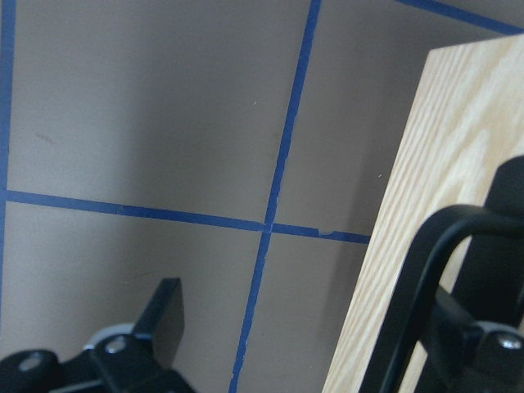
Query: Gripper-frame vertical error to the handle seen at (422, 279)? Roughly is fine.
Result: 20 mm up.
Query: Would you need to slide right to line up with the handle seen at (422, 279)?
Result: yes
